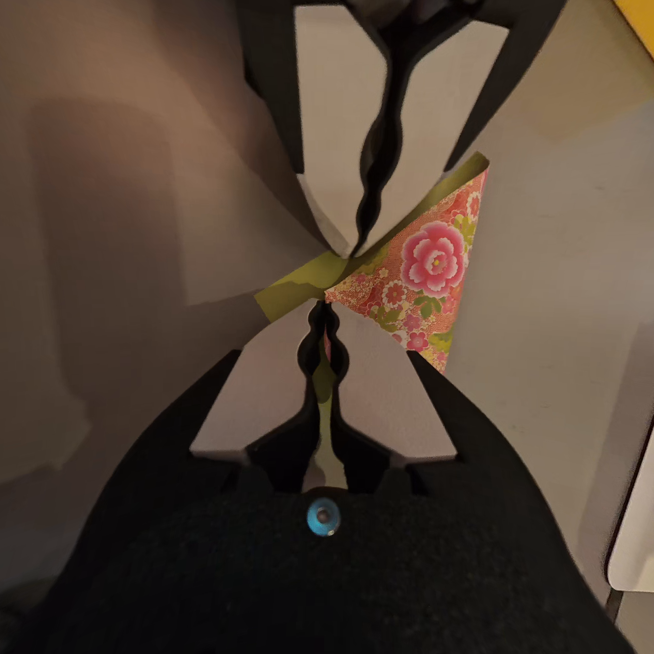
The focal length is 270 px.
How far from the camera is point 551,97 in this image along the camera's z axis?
0.191 meters

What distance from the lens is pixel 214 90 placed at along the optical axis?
126mm

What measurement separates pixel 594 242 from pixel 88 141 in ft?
1.078

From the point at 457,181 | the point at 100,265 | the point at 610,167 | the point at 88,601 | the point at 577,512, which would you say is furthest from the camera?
the point at 577,512

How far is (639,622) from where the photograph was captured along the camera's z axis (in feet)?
0.958

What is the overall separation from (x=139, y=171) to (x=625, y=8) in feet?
1.144

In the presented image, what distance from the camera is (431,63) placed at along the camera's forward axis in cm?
8.2

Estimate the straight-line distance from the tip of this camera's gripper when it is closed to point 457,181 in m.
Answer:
0.106

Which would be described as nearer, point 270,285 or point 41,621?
point 41,621

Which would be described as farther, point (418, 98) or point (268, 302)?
point (268, 302)

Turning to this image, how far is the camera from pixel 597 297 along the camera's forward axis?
0.737 ft

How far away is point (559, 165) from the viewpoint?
0.199 m

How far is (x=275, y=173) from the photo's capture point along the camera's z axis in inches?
5.43

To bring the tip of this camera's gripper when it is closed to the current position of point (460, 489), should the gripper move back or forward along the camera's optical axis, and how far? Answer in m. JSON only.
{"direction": "back", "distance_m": 0.086}

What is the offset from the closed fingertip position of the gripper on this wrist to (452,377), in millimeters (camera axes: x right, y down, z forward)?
(85, 44, 42)

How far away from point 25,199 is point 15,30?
0.061m

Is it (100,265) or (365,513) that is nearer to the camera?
(365,513)

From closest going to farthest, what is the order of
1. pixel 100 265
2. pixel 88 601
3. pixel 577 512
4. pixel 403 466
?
pixel 88 601 < pixel 403 466 < pixel 100 265 < pixel 577 512

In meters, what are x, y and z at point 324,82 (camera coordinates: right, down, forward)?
(-0.001, -0.072, 0.080)

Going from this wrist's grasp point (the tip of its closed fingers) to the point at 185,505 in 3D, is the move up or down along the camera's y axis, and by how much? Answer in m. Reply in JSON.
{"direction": "down", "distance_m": 0.046}

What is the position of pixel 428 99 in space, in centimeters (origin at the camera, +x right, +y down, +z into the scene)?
(3.3, -7.4, 8.9)

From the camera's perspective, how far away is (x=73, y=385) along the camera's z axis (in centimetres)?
11.8

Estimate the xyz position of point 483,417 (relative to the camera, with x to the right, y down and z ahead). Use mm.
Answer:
(41, 24, 72)

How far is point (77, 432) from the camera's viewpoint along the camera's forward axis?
12.0 cm

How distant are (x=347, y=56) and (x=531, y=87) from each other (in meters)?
0.190

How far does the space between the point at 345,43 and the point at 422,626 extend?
0.125 m

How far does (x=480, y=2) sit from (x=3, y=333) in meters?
0.197
